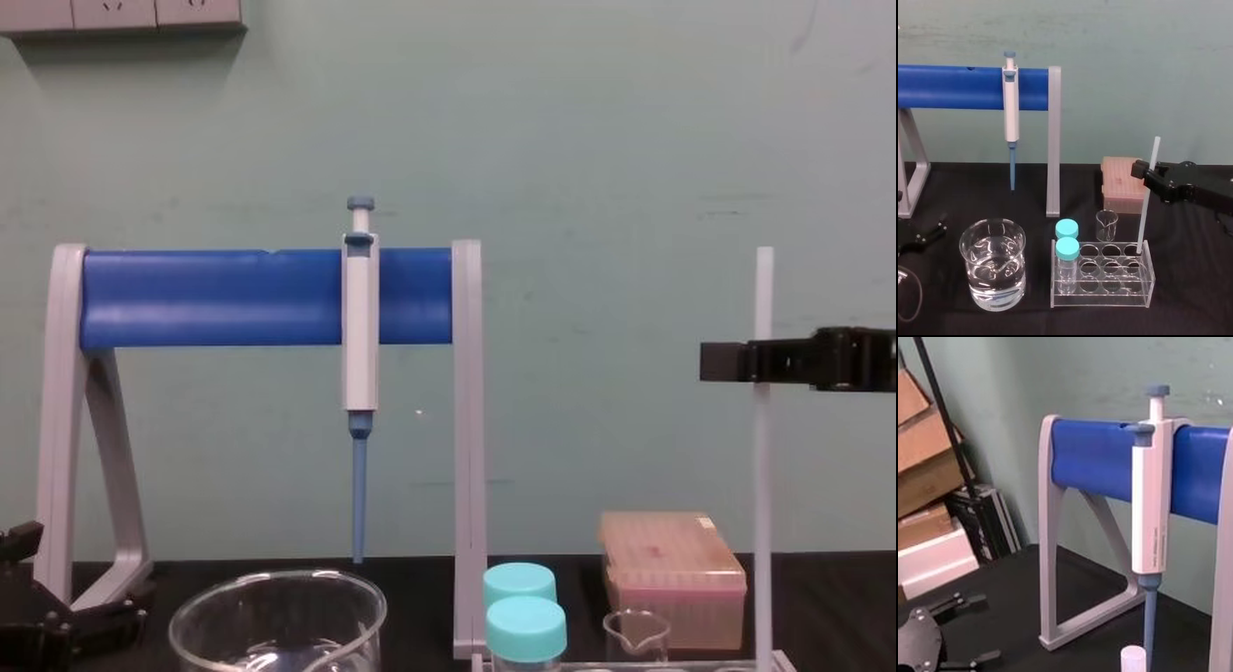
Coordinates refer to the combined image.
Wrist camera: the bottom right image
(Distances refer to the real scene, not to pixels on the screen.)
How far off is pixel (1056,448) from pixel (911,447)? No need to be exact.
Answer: 138cm.
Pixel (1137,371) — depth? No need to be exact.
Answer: 96cm.
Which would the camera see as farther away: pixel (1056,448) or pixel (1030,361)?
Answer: Pixel (1030,361).
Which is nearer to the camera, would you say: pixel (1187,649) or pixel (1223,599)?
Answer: Pixel (1223,599).
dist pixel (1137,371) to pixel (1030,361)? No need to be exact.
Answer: 43cm.
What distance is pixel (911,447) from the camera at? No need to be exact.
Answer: 182cm.
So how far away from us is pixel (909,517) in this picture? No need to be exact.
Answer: 190cm.
